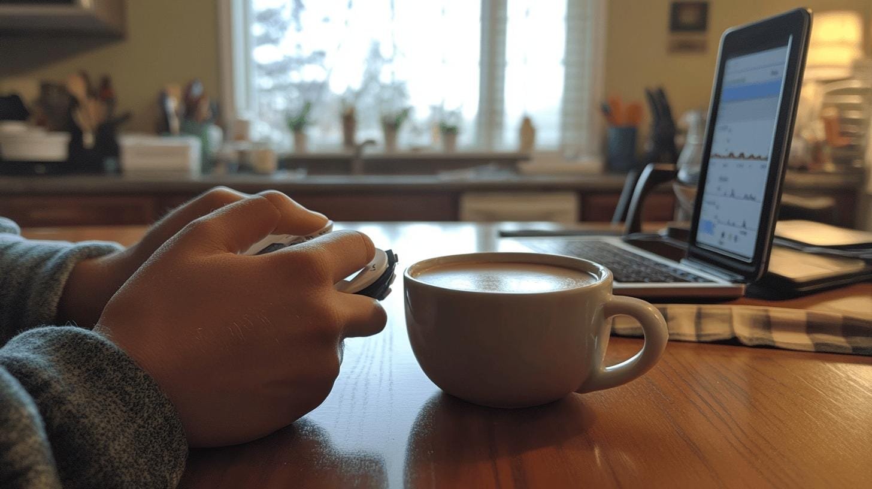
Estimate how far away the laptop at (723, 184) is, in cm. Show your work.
Endpoints: (808, 10), (565, 255)
Physical size ≈ 35.5 cm
Size in pixels = √((808 - 565)² + (255 - 10)²) = 345 px
Focal length ≈ 610 px
Distance from the camera = focal length · physical size / size in pixels = 610 · 35.5 / 345 = 62.8 cm
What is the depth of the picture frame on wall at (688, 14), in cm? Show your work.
Endpoints: (668, 16), (709, 16)
Physical size ≈ 18.5 cm
Size in pixels = 709 - 668 = 41 px
Distance from the camera = focal length · physical size / size in pixels = 610 · 18.5 / 41 = 275.2 cm
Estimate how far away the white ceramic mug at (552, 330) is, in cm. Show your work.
Endpoints: (407, 338), (662, 316)
Physical size ≈ 15.1 cm
Size in pixels = √((662 - 407)² + (338 - 316)²) = 256 px
Distance from the camera = focal length · physical size / size in pixels = 610 · 15.1 / 256 = 36.0 cm
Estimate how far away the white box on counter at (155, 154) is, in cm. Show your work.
Endpoints: (120, 154), (201, 155)
Physical size ≈ 31.4 cm
Size in pixels = √((201 - 120)² + (155 - 154)²) = 81 px
Distance from the camera = focal length · physical size / size in pixels = 610 · 31.4 / 81 = 236.5 cm
